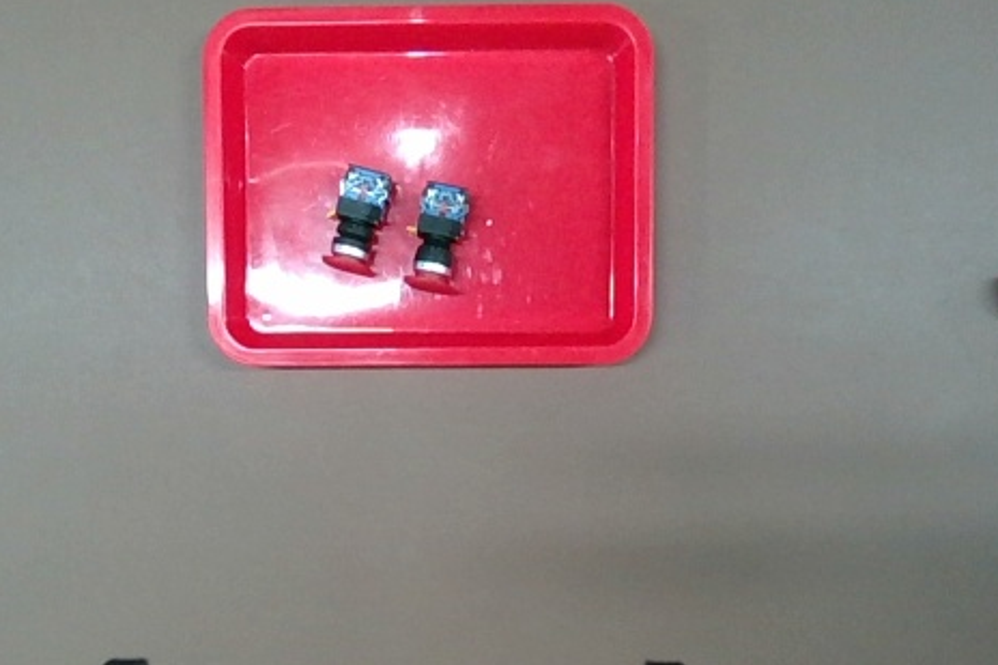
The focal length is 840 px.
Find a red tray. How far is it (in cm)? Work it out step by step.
Position in the image: (521, 104)
Opposite edges: (207, 185), (652, 185)
Apparent span = 652 - 207 = 445 px
Real span ≈ 33.3 cm
Depth = focal length × real span / apparent span = 840 × 33.3 / 445 = 62.9 cm
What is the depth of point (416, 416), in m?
0.656
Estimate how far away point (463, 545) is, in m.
0.661
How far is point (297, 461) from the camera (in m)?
0.659
